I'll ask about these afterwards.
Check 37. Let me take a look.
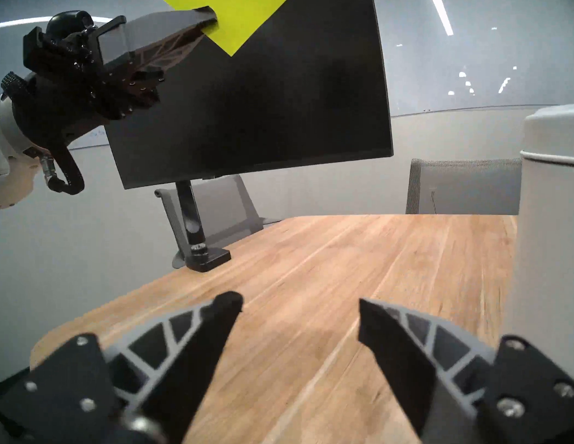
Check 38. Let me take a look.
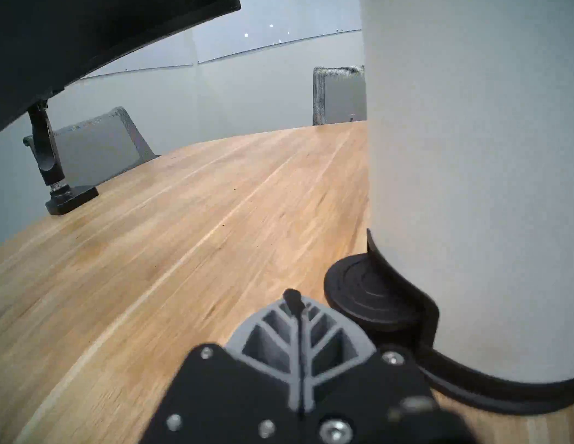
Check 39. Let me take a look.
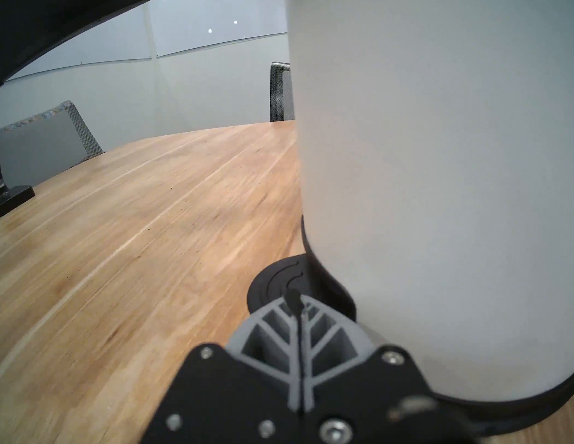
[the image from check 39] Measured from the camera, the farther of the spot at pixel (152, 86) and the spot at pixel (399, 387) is the spot at pixel (152, 86).
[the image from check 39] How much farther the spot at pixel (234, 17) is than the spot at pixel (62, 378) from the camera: 206.8 centimeters.
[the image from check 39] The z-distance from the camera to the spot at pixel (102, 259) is 22.4 centimeters.
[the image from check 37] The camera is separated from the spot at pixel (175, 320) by 8.7 centimeters.
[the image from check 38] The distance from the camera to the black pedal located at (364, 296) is 12.8 centimeters.
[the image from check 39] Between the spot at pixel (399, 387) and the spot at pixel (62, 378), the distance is 17.2 centimeters.
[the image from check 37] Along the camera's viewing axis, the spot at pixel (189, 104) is 54.9 centimeters out.
